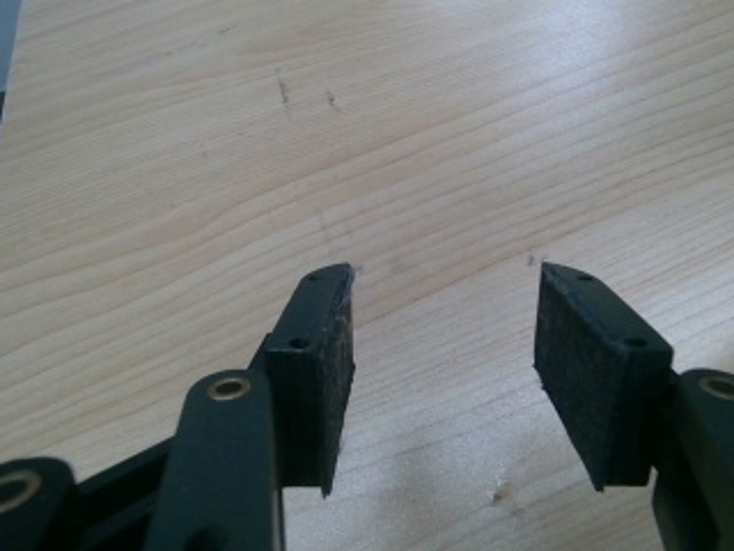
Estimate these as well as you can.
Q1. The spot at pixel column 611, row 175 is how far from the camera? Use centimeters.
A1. About 17.8 centimeters from the camera.

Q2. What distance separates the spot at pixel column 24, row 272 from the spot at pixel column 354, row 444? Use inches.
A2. Just about 6.3 inches.

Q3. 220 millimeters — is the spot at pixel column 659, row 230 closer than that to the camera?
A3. yes

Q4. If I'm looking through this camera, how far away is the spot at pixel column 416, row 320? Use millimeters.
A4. The spot at pixel column 416, row 320 sits about 163 millimeters away.

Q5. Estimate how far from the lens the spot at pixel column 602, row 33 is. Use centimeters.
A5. It's 22.0 centimeters away.

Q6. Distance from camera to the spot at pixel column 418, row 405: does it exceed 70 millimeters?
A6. yes

